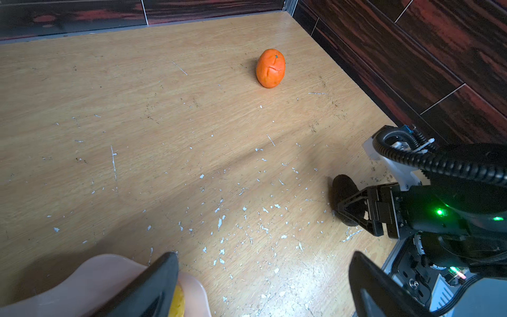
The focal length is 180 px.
Prompt: How wide should I open the fingers to get around the orange?
Response: Looks like 7 cm.

Prompt: what depth is the yellow pear at
Response: The yellow pear sits about 17 cm away.

Prompt: What is the distance between the camera and the pale-pink fruit bowl?
Response: 18 cm, roughly.

Prompt: How far away from the viewer does the dark bumpy avocado sit?
Response: Roughly 33 cm.

